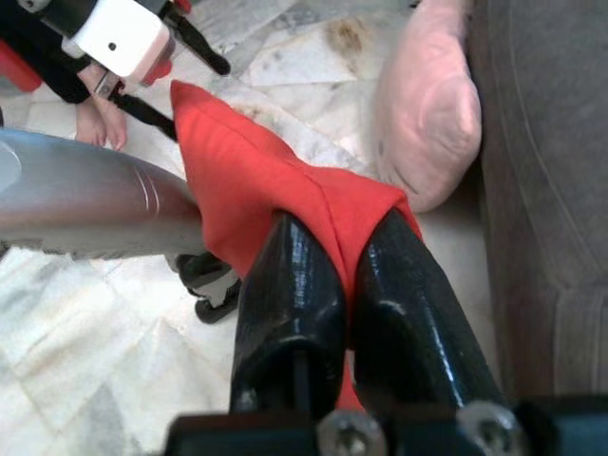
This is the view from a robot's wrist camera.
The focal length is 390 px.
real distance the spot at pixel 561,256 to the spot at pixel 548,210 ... 53 mm.
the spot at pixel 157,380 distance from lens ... 776 mm.
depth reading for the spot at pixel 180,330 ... 811 mm.
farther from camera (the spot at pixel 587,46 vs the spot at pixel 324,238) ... The spot at pixel 587,46.
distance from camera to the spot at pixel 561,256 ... 386 mm.
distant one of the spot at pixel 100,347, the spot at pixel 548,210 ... The spot at pixel 100,347.
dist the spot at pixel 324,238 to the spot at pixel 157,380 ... 838 mm.
